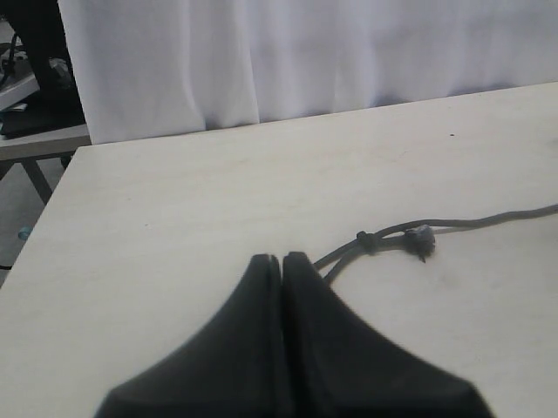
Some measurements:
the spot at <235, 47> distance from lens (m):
0.574
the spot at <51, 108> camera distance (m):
0.681
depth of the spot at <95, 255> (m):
0.425
